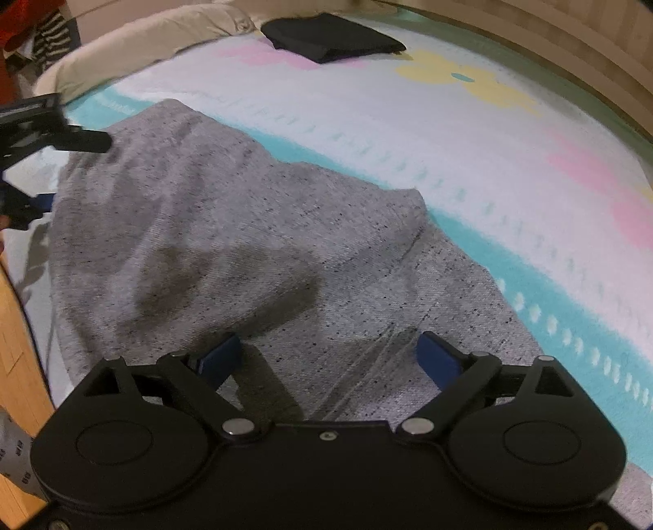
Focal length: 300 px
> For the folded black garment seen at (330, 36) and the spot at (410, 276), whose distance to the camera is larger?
The folded black garment seen at (330, 36)
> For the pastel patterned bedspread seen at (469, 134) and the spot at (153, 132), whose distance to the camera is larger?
The pastel patterned bedspread seen at (469, 134)
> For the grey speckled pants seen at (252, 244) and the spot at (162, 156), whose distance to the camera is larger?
The spot at (162, 156)
